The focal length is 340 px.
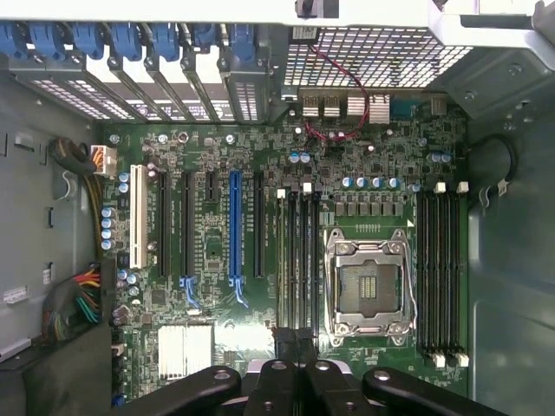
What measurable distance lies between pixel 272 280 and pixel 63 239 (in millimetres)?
168

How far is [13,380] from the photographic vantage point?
6.91 inches

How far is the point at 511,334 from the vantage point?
255 mm

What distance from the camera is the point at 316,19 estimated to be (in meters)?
0.153

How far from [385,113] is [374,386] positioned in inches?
9.18

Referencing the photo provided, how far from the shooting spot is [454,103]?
0.970ft

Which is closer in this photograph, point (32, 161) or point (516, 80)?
point (516, 80)

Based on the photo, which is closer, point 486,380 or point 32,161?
point 32,161

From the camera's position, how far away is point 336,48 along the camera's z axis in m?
0.207

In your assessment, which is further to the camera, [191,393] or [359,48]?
[359,48]

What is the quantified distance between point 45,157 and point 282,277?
0.201 metres

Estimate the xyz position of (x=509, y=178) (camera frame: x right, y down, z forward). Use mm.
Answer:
(177, -25, 257)

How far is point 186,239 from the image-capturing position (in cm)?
29.3

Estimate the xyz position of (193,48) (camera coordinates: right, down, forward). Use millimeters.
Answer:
(-47, -92, 192)

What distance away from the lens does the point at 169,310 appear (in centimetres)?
29.7

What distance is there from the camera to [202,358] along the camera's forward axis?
290mm

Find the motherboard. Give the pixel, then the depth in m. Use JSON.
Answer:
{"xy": [217, 251], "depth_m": 0.300}

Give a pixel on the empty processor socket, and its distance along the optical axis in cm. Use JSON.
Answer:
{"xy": [371, 282], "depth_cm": 30.0}

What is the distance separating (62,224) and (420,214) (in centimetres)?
29.3
